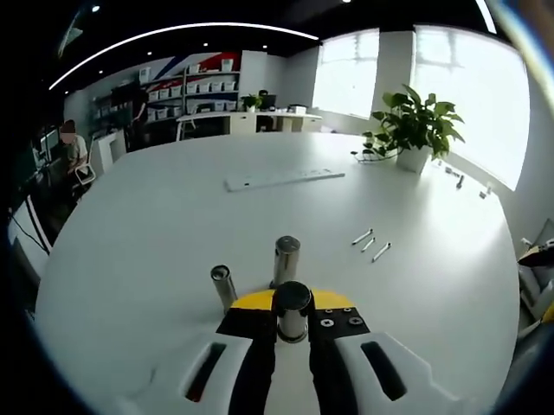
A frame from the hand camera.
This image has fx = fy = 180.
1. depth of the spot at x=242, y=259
That's 20.1 centimeters.
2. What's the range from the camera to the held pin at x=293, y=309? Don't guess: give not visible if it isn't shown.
Somewhere near 8.8 centimeters.
